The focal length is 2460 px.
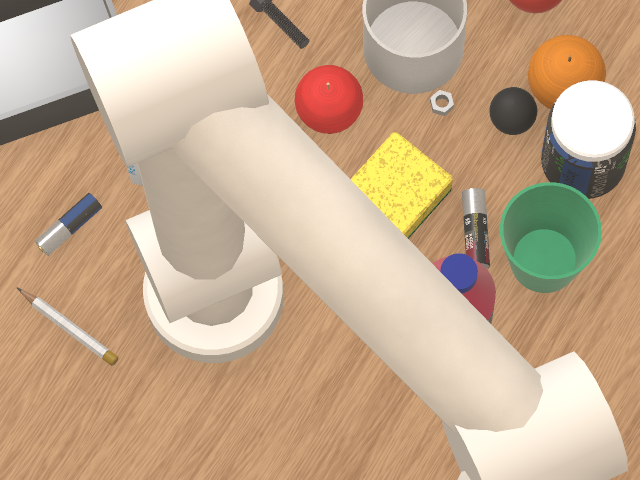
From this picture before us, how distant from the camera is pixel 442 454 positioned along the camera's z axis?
6.980 feet

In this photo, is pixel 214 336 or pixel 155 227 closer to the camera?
pixel 155 227

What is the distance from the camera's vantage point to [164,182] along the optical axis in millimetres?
1735

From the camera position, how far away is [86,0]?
2.26m

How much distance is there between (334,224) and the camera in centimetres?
161.7

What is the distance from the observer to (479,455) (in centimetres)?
167.4

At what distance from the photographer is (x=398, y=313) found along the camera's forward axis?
164.1 cm

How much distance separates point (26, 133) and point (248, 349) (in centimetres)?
28.9

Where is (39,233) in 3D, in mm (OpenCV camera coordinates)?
(-250, -6, 2197)

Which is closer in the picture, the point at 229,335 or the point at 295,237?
the point at 295,237

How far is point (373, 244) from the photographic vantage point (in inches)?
64.13

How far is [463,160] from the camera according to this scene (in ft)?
7.25

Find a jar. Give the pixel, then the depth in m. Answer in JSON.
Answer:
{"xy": [589, 138], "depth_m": 2.095}

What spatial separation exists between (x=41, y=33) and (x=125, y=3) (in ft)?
0.27

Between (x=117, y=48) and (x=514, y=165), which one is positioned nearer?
(x=117, y=48)

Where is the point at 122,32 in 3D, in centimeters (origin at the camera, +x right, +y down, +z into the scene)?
(-12.6, -13.2, 157.0)

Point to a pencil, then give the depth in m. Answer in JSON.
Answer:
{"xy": [70, 328], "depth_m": 2.160}

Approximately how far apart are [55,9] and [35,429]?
39.4 centimetres

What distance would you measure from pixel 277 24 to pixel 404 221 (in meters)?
0.23
